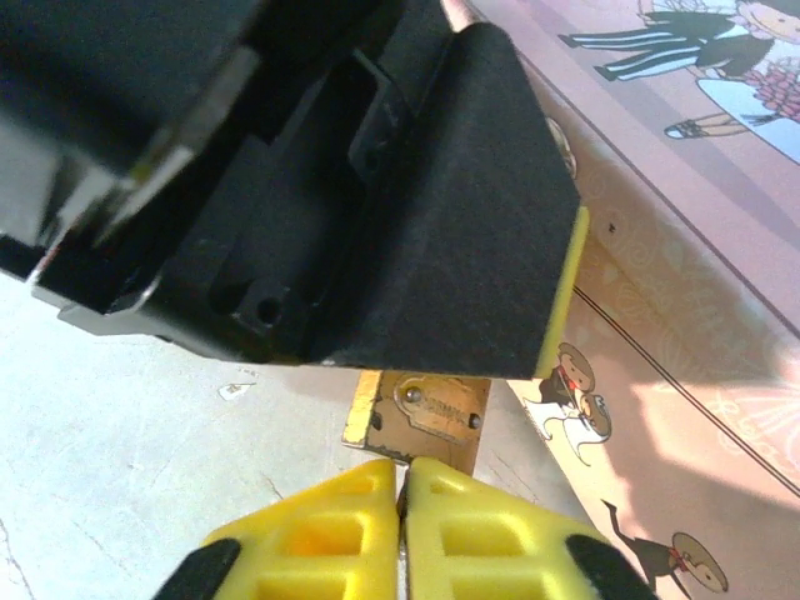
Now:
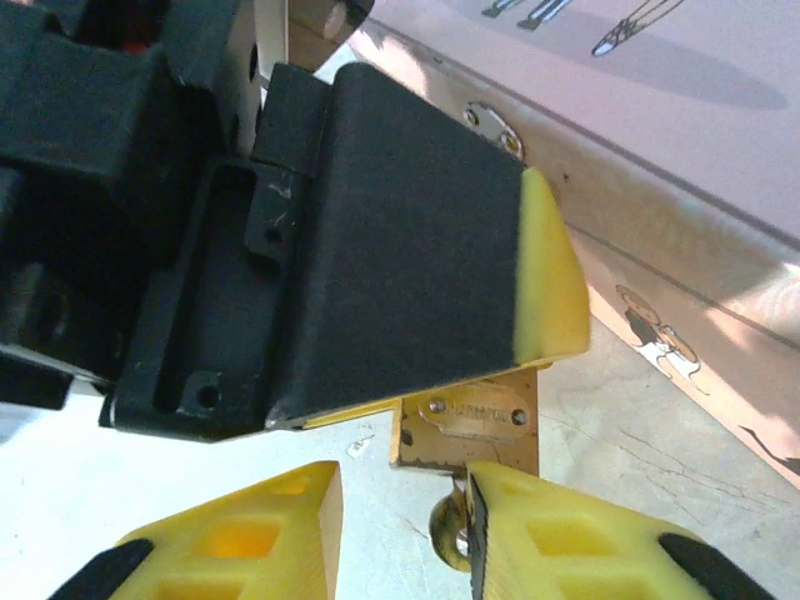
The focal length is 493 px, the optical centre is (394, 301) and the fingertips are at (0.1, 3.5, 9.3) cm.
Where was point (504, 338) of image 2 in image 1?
[534, 351]
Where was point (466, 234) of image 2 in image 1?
[533, 244]
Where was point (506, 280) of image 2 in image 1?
[547, 300]
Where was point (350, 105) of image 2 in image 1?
[487, 72]
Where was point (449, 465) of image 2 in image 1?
[408, 457]
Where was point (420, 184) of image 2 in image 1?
[515, 179]
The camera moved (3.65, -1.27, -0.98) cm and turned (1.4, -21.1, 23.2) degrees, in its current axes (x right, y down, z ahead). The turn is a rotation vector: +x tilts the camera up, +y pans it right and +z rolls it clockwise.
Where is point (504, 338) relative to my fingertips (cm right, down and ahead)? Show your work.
Same point in image 1: (534, 351)
Lens distortion: small
Corrected for the turn = (534, 351) rotated by (-1.4, 21.1, -23.2) degrees = (774, 261)
Parallax in x = 774 − 504 = 270 px
Pixels from centre = 774 − 394 = 380 px
Depth = (focal length × move right − pixels from centre × move ahead) / parallax = (493 × 3.65 − 380 × (-0.98)) / 270 = (1799.45 − (-372.4)) / 270 = 2171.85 / 270 = 8.0 cm
Right of the camera = (x − centre x) × depth / focal length = (504 − 394) × 8.0 / 493 = 1.8 cm
Down from the camera = (y − centre y) × depth / focal length = (338 − 301) × 8.0 / 493 = 0.6 cm
From the fingertips = (right, down, depth) − fingertips = (1.8, 0.6, 8.0) − (0.1, 3.5, 9.3) = (1.7, -2.9, -1.3) cm
Is that point where the fingertips would close? no
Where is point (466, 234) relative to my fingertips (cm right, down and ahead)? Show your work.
Same point in image 1: (533, 244)
Lens distortion: small
Corrected for the turn = (533, 244) rotated by (-1.4, 21.1, -23.2) degrees = (715, 146)
Parallax in x = 715 − 466 = 249 px
Pixels from centre = 715 − 394 = 321 px
Depth = (focal length × move right − pixels from centre × move ahead) / parallax = (493 × 3.65 − 321 × (-0.98)) / 249 = (1799.45 − (-314.58)) / 249 = 2114.03 / 249 = 8.5 cm
Right of the camera = (x − centre x) × depth / focal length = (466 − 394) × 8.5 / 493 = 1.2 cm
Down from the camera = (y − centre y) × depth / focal length = (234 − 301) × 8.5 / 493 = -1.2 cm
From the fingertips = (right, down, depth) − fingertips = (1.2, -1.2, 8.5) − (0.1, 3.5, 9.3) = (1.1, -4.7, -0.8) cm
Is that point where the fingertips would close? no
